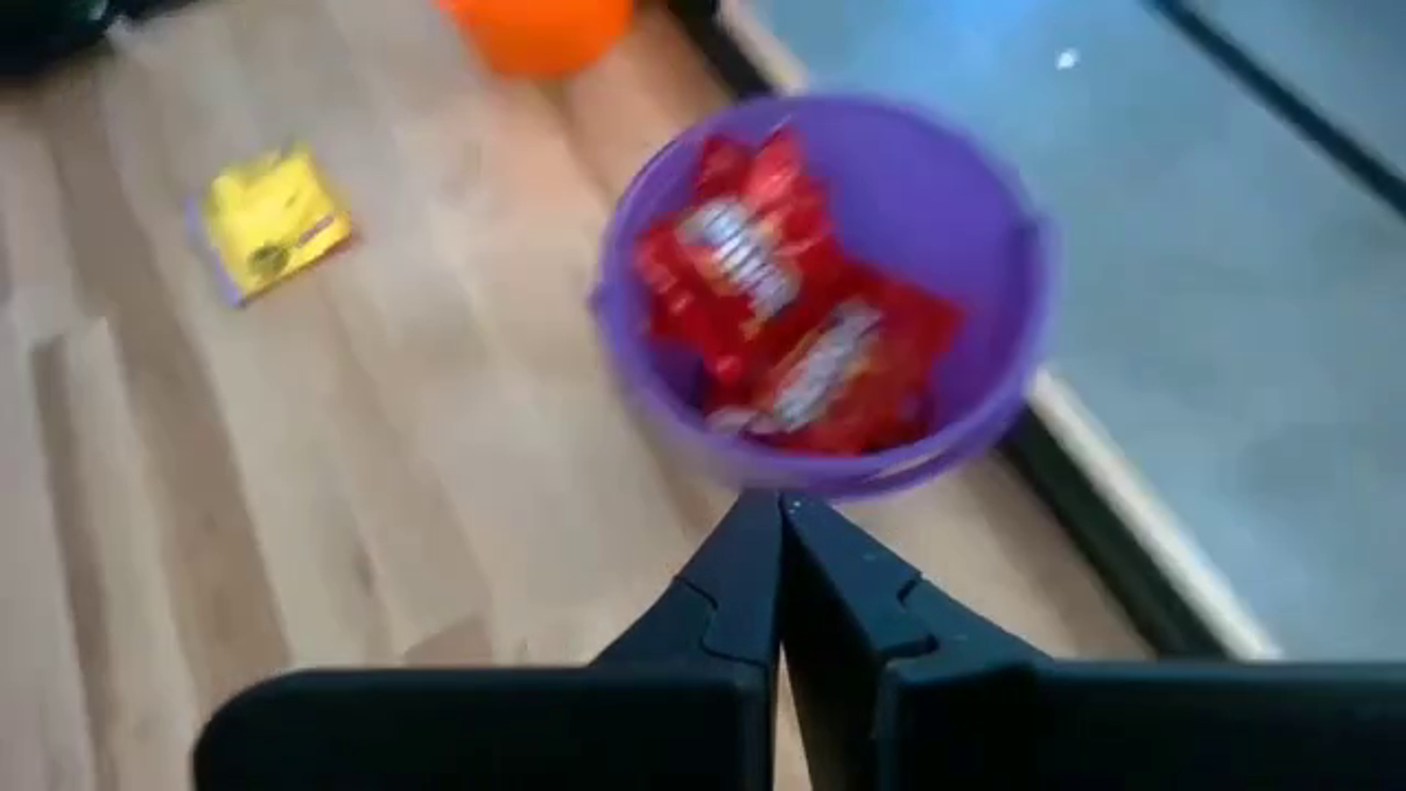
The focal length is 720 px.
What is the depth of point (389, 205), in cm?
40.2
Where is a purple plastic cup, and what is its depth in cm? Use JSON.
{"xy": [934, 220], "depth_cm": 27.3}
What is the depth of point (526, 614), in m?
0.312
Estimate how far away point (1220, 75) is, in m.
1.464
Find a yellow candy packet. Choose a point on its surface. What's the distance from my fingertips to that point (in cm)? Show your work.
Where the fingertips would meet: pixel (786, 518), depth ≈ 10.9 cm
Yellow candy packet: pixel (271, 218), depth ≈ 39.2 cm
Ahead = object depth - fingertip depth = 39.2 - 10.9 = 28.3 cm
Right of the fingertips ≈ -25.8 cm
Down from the fingertips ≈ -11.7 cm
Distance = sqrt(ahead^2 + right^2 + down^2) = sqrt(28.3^2 + (-25.8)^2 + (-11.7)^2) = 40.0 cm
